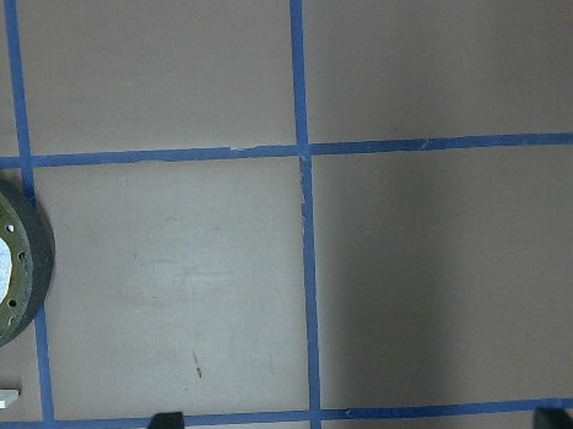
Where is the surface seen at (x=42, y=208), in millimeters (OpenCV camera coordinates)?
(-212, -5, 506)

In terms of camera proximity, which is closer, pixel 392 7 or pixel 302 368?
pixel 392 7

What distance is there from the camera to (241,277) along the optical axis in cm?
50.5

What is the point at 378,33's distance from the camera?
0.479m

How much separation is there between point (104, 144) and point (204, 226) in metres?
0.110

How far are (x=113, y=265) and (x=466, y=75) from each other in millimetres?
348

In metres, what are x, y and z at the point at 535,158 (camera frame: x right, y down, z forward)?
(0.215, -0.048, 0.484)

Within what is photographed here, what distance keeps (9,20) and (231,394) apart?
1.231ft

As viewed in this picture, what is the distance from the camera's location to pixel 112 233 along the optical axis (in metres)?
0.505

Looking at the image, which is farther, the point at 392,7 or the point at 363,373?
the point at 363,373

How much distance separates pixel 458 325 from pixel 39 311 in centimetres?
37.2

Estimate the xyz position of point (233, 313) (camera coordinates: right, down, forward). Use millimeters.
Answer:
(-47, 88, 508)

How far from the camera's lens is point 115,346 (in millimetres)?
516

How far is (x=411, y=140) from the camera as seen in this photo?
487 millimetres

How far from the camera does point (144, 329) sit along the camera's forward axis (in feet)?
1.683

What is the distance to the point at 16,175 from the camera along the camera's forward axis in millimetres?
504

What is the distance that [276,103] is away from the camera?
488 mm

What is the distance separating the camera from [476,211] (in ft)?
1.609

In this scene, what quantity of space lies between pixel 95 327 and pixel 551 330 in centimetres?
40.7

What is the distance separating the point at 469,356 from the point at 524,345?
0.050 m
